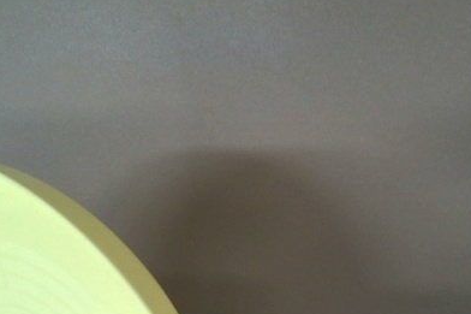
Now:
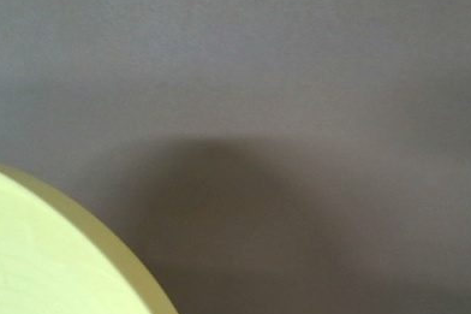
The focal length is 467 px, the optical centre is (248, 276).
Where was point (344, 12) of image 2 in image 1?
[122, 77]
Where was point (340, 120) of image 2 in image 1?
[132, 155]
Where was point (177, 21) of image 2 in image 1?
[9, 79]
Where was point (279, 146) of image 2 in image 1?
[92, 174]
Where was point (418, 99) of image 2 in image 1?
[182, 139]
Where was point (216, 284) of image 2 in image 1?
hidden
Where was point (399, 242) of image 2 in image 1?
[188, 249]
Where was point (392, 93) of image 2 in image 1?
[163, 135]
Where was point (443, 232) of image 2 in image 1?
[217, 241]
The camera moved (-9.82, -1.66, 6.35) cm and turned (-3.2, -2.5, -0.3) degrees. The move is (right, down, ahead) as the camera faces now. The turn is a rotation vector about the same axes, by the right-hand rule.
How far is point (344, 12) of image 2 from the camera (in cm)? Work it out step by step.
Match in image 1: (122, 77)
Lens distortion: small
Without the rotation = (122, 77) rotated by (3.2, 2.5, 0.3) degrees = (142, 47)
Disparity in x = 142 - 344 = -202 px
Pixels from centre = 142 - 248 = -106 px
Depth = (focal length * move right - pixels from centre * move ahead) / disparity = (467 * (-9.82) - (-106) * 6.35) / (-202) = (-4585.94 - (-673.1)) / (-202) = -3912.84 / (-202) = 19.4 cm
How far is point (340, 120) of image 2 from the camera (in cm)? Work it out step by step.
Match in image 1: (132, 155)
Lens distortion: small
Without the rotation = (132, 155) rotated by (3.2, 2.5, 0.3) degrees = (152, 128)
Disparity in x = 152 - 340 = -188 px
Pixels from centre = 152 - 248 = -96 px
Depth = (focal length * move right - pixels from centre * move ahead) / disparity = (467 * (-9.82) - (-96) * 6.35) / (-188) = (-4585.94 - (-609.6)) / (-188) = -3976.34 / (-188) = 21.2 cm
